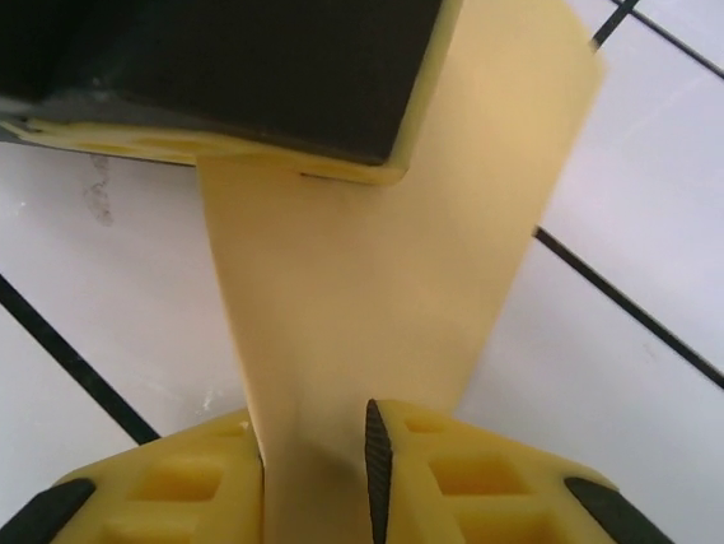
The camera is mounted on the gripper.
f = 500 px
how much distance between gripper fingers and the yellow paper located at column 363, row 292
3.4 cm

